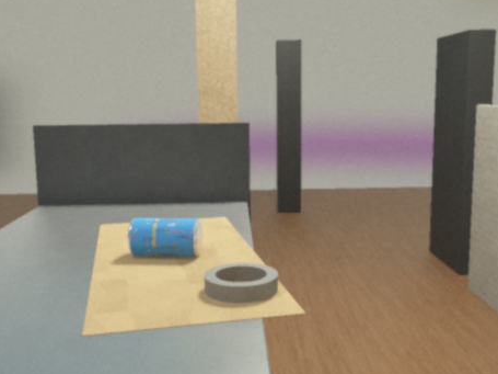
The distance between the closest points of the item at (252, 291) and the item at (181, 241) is 113 millimeters.
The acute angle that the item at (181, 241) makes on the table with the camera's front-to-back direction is 84 deg.
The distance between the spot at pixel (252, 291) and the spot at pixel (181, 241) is 232 millimeters.
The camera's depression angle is 9 deg.
